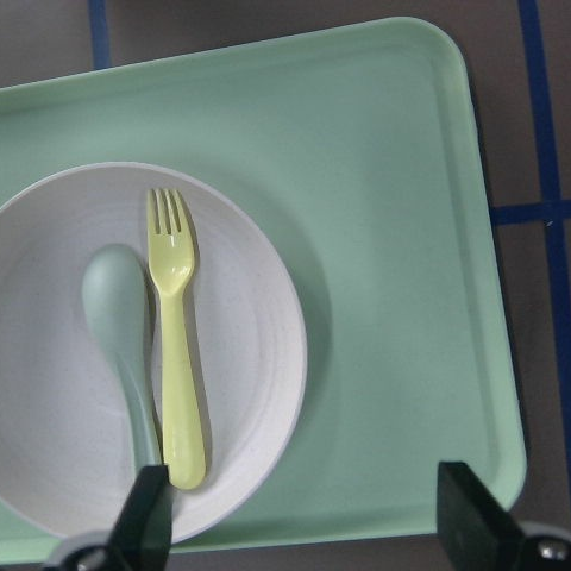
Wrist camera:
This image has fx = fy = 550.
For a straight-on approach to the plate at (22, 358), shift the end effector 148mm to the left and 2mm up.
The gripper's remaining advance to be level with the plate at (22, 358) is 150mm.
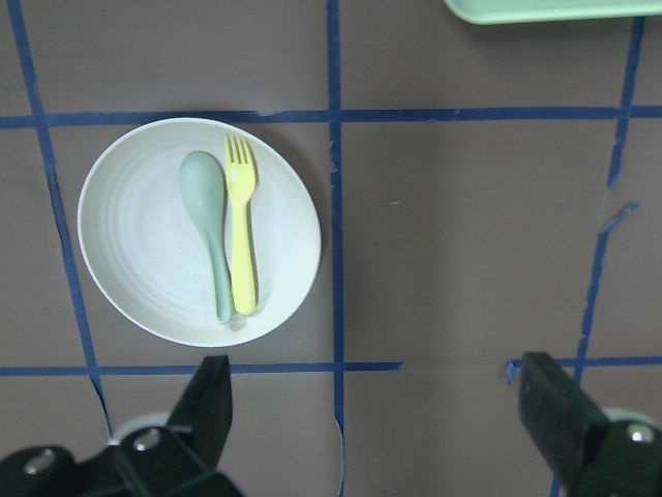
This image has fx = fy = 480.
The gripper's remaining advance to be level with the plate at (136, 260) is 264mm.
